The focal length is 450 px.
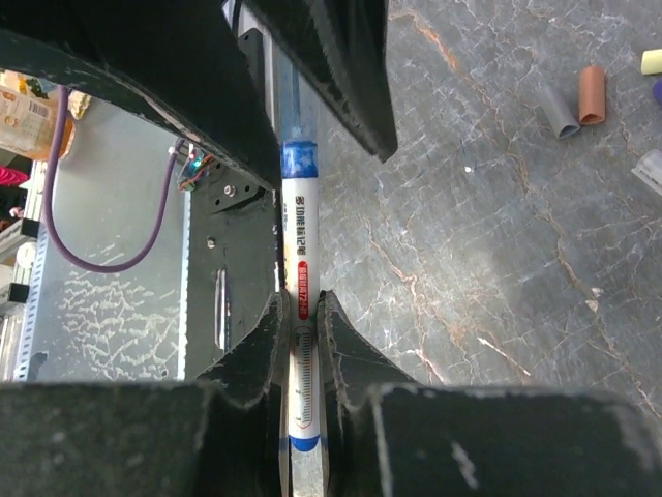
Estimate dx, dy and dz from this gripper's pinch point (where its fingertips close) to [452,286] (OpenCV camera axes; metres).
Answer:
(0.084, 0.006, 0.134)

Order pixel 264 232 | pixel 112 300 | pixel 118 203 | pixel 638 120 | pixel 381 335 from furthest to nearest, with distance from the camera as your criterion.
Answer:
pixel 118 203
pixel 112 300
pixel 264 232
pixel 381 335
pixel 638 120

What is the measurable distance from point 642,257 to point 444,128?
144mm

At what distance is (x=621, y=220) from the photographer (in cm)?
24.0

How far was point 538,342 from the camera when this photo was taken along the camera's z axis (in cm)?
24.7

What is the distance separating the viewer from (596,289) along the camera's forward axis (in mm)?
238

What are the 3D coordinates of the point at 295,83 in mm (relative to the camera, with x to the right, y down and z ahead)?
(-11, -49, 134)

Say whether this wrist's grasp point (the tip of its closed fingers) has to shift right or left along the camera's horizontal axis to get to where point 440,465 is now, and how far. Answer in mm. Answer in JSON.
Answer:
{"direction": "right", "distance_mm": 16}

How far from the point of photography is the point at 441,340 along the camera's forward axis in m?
0.28

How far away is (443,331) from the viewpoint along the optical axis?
0.917 ft

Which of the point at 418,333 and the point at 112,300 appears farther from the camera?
the point at 112,300

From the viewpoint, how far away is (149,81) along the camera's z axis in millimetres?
116

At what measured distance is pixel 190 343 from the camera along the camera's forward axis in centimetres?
41.0

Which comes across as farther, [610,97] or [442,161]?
[442,161]

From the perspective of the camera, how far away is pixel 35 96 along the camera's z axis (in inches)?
27.27

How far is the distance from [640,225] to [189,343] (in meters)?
0.35

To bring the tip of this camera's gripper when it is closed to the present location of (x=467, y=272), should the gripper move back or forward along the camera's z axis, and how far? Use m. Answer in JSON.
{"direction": "forward", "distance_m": 0.131}

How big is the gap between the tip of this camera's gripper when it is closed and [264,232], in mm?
250

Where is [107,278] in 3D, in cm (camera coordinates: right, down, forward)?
(-27.3, 3.6, 53.0)

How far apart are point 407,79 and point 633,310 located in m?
0.22

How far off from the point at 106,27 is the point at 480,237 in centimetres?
23.3

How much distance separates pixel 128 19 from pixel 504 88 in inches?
9.94

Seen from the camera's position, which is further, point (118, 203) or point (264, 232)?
point (118, 203)

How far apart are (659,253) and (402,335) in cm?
14.5

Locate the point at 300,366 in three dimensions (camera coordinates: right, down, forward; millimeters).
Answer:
(-6, 22, 85)

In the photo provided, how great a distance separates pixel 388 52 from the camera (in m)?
0.36

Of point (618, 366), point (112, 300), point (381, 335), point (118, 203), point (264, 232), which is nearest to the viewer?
point (618, 366)
